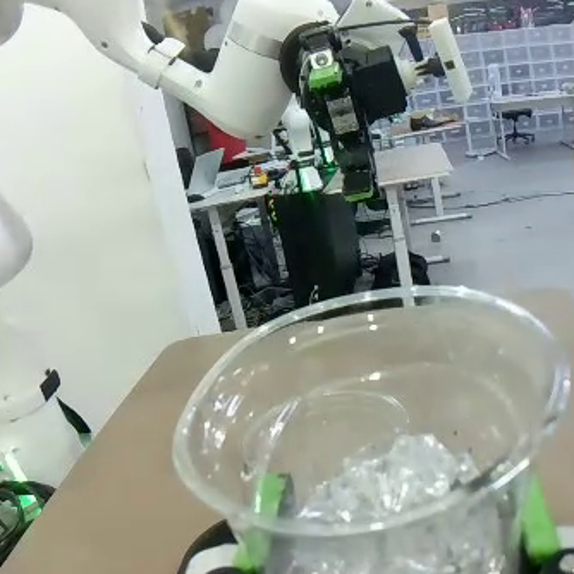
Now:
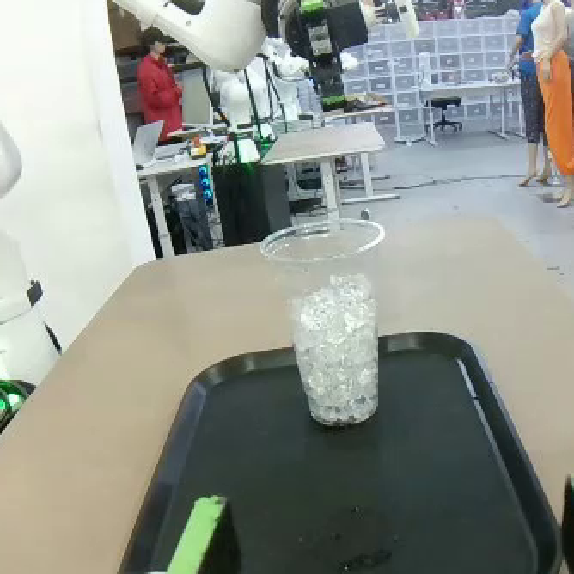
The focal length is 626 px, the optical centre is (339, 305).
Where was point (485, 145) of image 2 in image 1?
[558, 158]
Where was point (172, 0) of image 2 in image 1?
[180, 56]
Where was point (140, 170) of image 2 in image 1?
[198, 204]
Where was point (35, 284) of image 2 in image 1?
[51, 374]
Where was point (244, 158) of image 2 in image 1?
[307, 187]
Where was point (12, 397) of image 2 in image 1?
[28, 500]
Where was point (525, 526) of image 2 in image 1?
out of view
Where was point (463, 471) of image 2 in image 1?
out of view
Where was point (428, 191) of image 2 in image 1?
[500, 210]
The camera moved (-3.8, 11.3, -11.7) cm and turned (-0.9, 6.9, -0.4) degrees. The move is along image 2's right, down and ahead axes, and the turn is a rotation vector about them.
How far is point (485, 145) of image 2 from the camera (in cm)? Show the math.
In image 1: (558, 158)
Lens distortion: too large to triangulate
Estimated depth ≈ 602.1 cm
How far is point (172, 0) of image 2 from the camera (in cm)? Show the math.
In image 1: (180, 56)
Lens distortion: too large to triangulate
Estimated depth ≈ 75.8 cm
